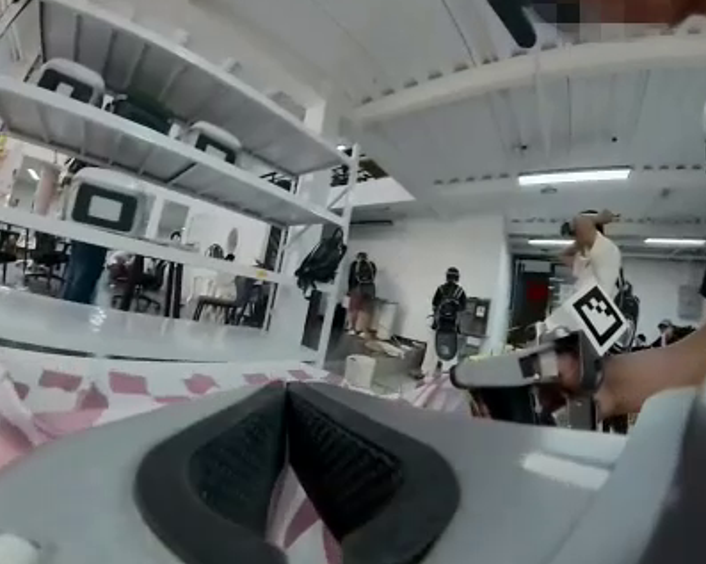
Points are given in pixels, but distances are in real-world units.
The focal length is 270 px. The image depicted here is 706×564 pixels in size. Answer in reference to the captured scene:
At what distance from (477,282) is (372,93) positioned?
3.734m

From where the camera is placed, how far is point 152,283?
3.040m

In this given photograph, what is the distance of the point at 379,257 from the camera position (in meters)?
5.877

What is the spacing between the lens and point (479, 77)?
187.2cm

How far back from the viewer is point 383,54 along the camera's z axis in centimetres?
186.0

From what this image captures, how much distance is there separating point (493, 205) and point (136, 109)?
207.55 inches

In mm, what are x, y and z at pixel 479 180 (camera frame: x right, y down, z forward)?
(1976, -1479, 3922)

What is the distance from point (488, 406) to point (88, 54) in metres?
1.833

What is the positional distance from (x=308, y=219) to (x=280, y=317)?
81.5 cm

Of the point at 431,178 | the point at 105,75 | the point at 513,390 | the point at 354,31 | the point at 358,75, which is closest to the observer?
the point at 513,390

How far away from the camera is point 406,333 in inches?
211.41

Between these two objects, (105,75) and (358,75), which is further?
(358,75)

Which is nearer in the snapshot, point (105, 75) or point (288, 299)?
point (105, 75)

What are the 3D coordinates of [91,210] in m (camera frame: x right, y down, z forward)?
(-0.934, -0.244, 0.658)

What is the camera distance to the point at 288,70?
1.811m

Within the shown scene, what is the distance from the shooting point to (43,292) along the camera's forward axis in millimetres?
1969

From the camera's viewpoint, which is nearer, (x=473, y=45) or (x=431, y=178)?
(x=473, y=45)

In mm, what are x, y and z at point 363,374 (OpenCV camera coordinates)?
(121, 892, 2606)

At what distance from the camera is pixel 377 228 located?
5.982m

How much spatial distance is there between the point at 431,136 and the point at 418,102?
0.867 m

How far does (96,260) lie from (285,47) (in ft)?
7.549

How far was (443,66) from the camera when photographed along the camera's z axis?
1928mm

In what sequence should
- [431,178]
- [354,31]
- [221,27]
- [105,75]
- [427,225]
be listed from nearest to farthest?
[105,75] < [221,27] < [354,31] < [431,178] < [427,225]
